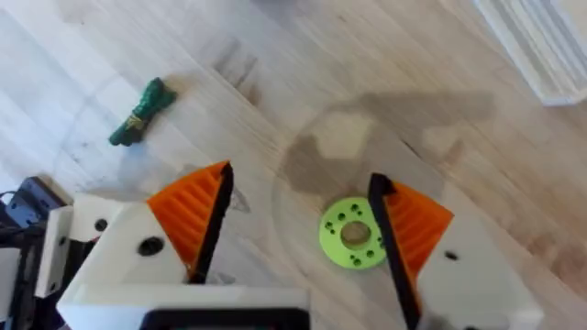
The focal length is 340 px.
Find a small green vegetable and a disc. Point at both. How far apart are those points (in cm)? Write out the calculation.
Small green vegetable: at (142, 112), depth: about 42.2 cm
Disc: at (353, 233), depth: about 41.7 cm
Difference across the image: about 30.4 cm
Depth difference = 42.2 - 41.7 = 0.5 cm
Straight-line distance = sqrt(difference across the image^2 + depth difference^2) = sqrt(30.4^2 + 0.5^2) = 30.4 cm
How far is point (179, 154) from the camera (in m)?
0.444
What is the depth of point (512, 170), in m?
0.385
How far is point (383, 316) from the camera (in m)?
0.429
